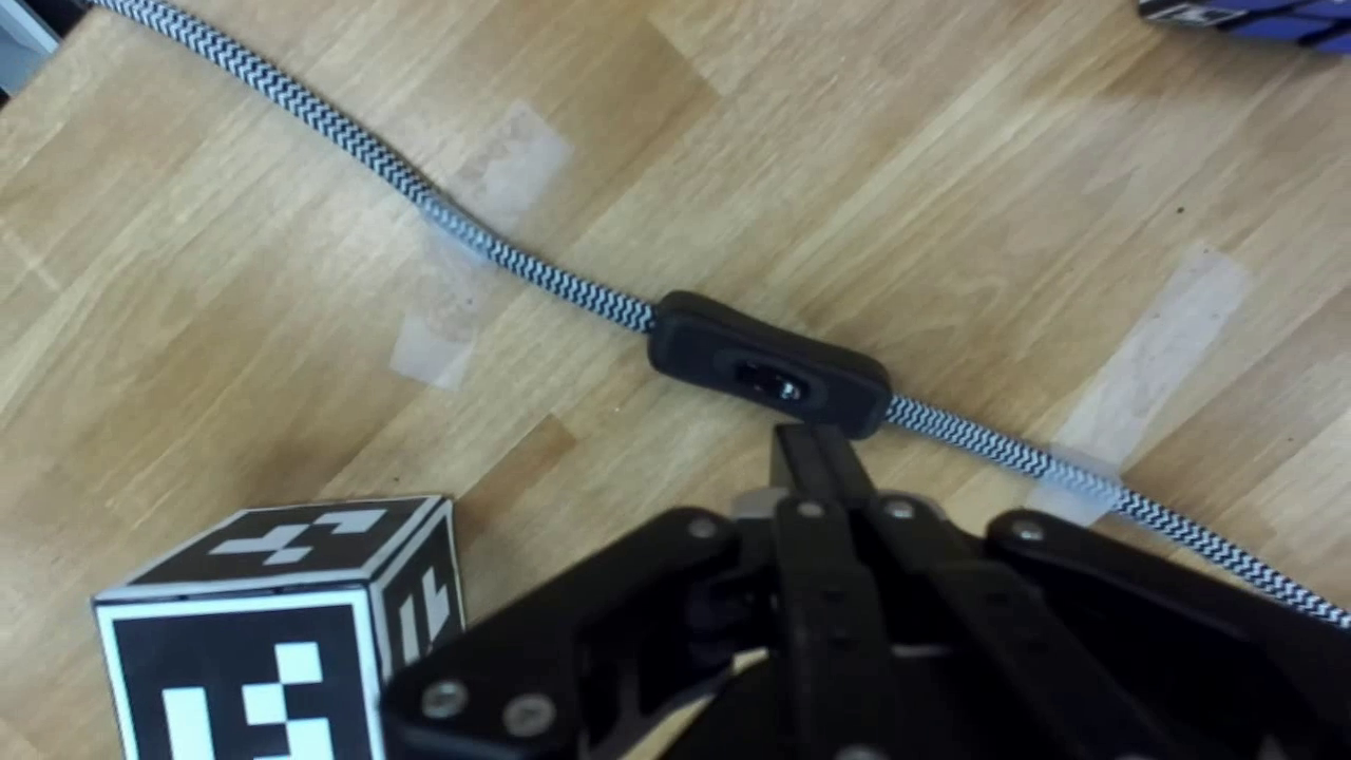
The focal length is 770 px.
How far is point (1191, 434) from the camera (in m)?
0.198
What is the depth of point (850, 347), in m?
0.194
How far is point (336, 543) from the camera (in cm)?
16.2
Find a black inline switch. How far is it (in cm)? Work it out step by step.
Location: (724, 352)
Endpoints: (655, 325), (885, 407)
Apparent size = sqrt((885 - 655)^2 + (407 - 325)^2) = 244 px
True size ≈ 5.7 cm
Depth = focal length * true size / apparent size = 770 * 5.7 / 244 = 18.0 cm
